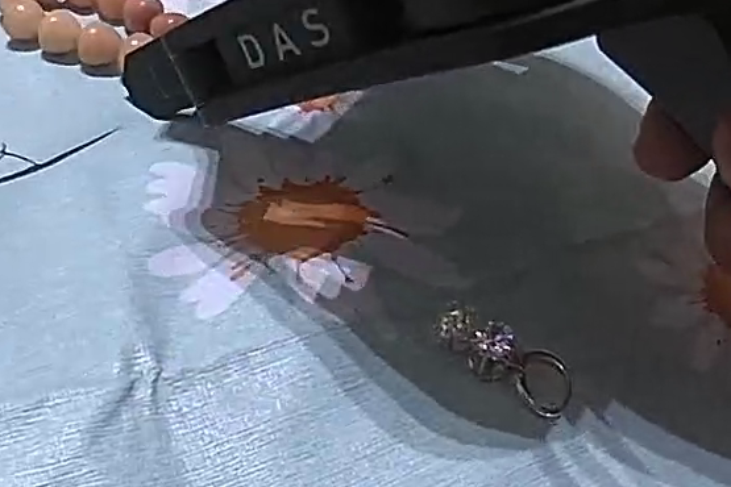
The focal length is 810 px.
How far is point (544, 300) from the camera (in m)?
0.159
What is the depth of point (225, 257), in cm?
15.1
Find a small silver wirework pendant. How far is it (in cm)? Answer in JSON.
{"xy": [494, 352], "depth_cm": 14.8}
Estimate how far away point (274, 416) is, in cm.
13.0
